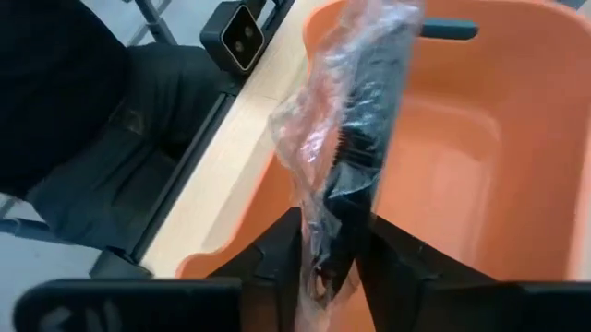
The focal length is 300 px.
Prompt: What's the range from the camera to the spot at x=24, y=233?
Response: 63.2 centimeters

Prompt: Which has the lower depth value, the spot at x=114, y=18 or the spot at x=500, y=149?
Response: the spot at x=500, y=149

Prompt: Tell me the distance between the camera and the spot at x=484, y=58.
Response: 17.4 centimeters

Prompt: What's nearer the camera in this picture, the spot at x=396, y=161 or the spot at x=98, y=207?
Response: the spot at x=396, y=161

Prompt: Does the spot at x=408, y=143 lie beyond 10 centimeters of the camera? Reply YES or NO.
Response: YES

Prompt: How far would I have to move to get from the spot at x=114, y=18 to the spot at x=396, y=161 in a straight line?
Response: 218.1 centimeters

